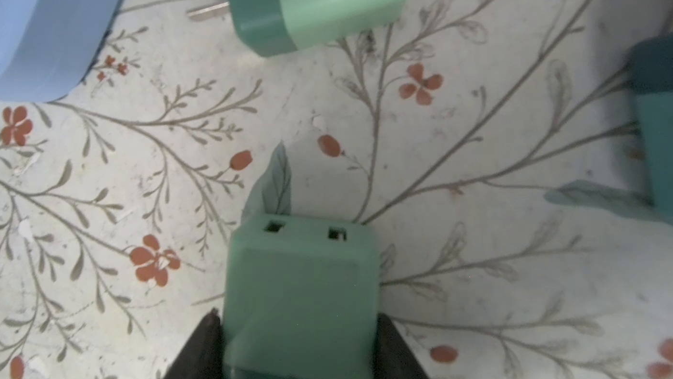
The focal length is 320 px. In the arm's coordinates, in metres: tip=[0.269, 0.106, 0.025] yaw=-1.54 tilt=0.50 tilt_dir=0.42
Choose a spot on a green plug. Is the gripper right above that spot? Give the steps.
Green plug: pixel (300, 286)
Where the gripper would land: (292, 332)
Error right in the image ≈ 0.005 m
Error up in the image ≈ 0.018 m
Image right, in the arm's axes = (cos(yaw), sin(yaw)) = (cos(-1.54), sin(-1.54)) = (0.031, -1.000)
Image up, in the arm's axes = (-sin(yaw), cos(yaw)) = (1.000, 0.031)
Move = error right × image right + error up × image up = 0.005 × (0.031, -1.000) + 0.018 × (1.000, 0.031) = (0.018, -0.004) m
New position = tip + move = (0.269, 0.106) + (0.018, -0.004) = (0.287, 0.102) m
Distance to move = √(0.018² + (-0.004)²) = 0.018 m
Lined up (within 0.02 m)? 0.018 < 0.02, so yes
